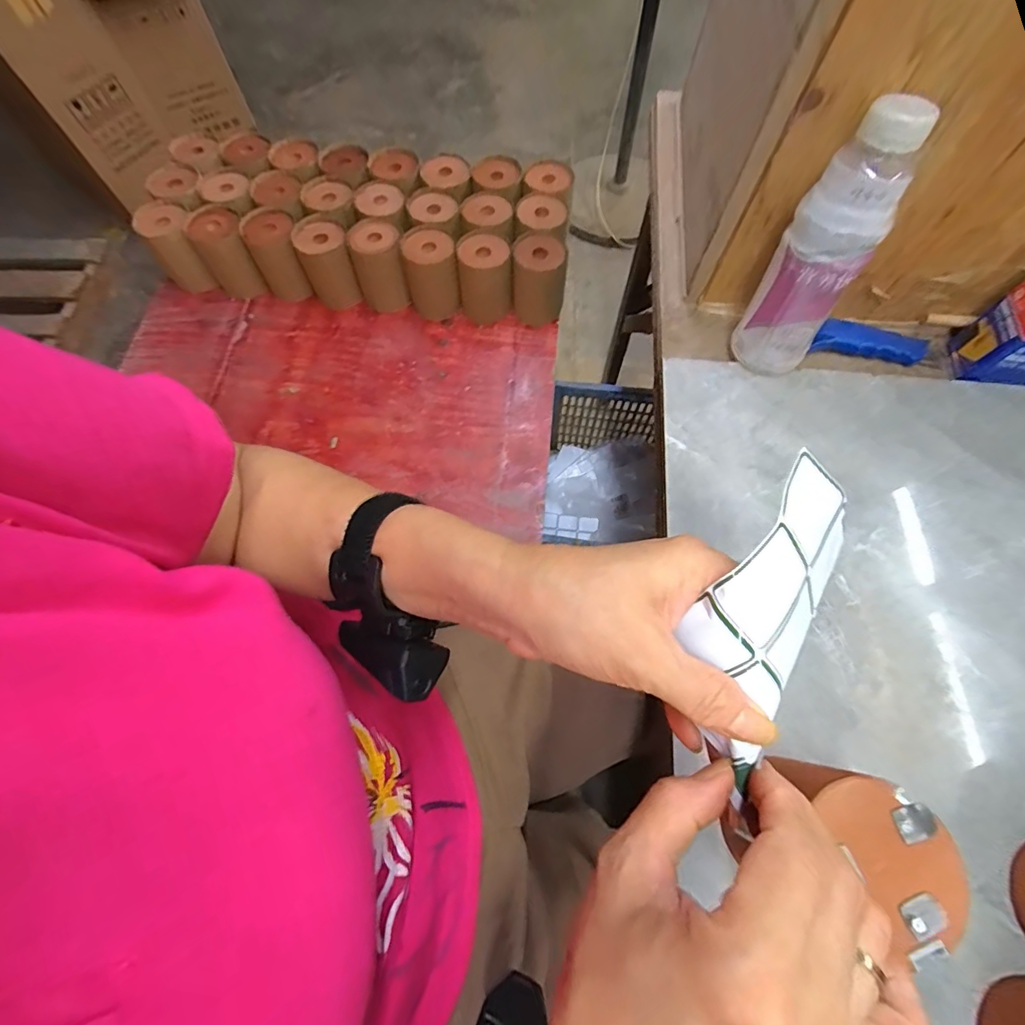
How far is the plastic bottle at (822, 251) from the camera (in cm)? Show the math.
Opposite edges: (925, 98), (742, 367)
Actual size: about 26.0 cm
Apparent size = sqrt((925 - 742)^2 + (367 - 98)^2) = 325 px
Focal length: about 480 px
Distance = focal length * actual size / apparent size = 480 * 26.0 / 325 = 38.4 cm
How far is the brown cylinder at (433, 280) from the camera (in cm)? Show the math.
Opposite edges: (425, 228), (434, 321)
Actual size: about 15.4 cm
Apparent size = sqrt((434 - 425)^2 + (321 - 228)^2) = 93 px
Distance = focal length * actual size / apparent size = 480 * 15.4 / 93 = 79.5 cm
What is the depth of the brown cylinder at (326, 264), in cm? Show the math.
Opposite edges: (313, 217), (337, 310)
Actual size: about 15.8 cm
Apparent size = sqrt((337 - 313)^2 + (310 - 217)^2) = 96 px
Distance = focal length * actual size / apparent size = 480 * 15.8 / 96 = 79.0 cm
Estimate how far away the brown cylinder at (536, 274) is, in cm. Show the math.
Opposite edges: (538, 233), (538, 327)
Actual size: about 15.4 cm
Apparent size = 327 - 233 = 94 px
Distance = focal length * actual size / apparent size = 480 * 15.4 / 94 = 78.6 cm
